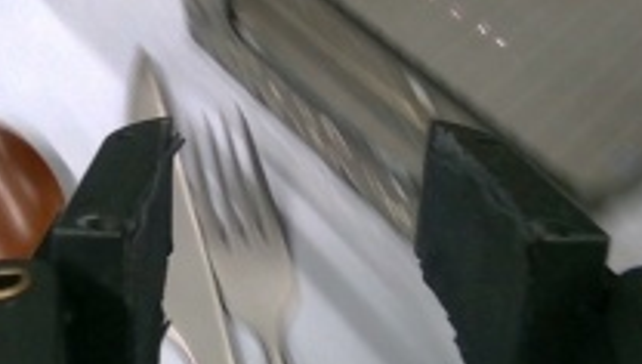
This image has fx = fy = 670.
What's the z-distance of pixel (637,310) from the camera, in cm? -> It's roughly 7.1 centimeters from the lens.
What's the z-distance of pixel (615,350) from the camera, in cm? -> It's roughly 7.2 centimeters from the lens.
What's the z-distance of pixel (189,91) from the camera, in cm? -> It's roughly 23.4 centimeters from the lens.
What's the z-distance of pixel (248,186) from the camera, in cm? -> It's roughly 21.6 centimeters from the lens.
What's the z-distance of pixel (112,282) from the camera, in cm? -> It's roughly 7.1 centimeters from the lens.
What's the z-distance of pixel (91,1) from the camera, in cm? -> It's roughly 25.3 centimeters from the lens.
